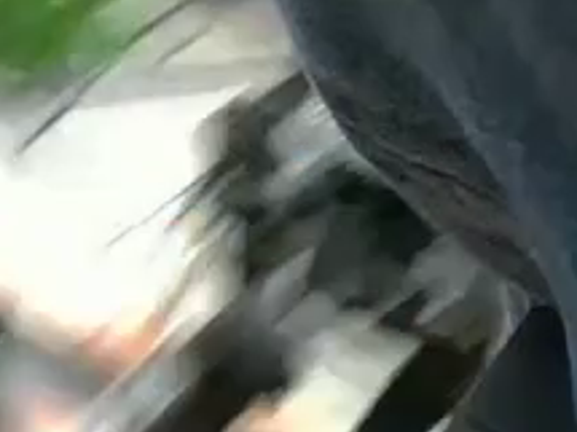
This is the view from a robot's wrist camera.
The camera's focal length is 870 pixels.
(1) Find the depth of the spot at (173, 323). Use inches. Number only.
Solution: 33.5
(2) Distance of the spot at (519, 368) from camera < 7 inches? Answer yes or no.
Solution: yes
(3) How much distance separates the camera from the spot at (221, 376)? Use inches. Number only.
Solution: 30.9
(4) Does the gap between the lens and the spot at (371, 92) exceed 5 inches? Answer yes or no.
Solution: no
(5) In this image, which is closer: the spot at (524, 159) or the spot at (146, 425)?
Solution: spot at (524, 159)
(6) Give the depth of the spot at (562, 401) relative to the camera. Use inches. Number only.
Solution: 3.0
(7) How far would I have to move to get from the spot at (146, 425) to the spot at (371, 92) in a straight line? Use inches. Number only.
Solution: 29.1
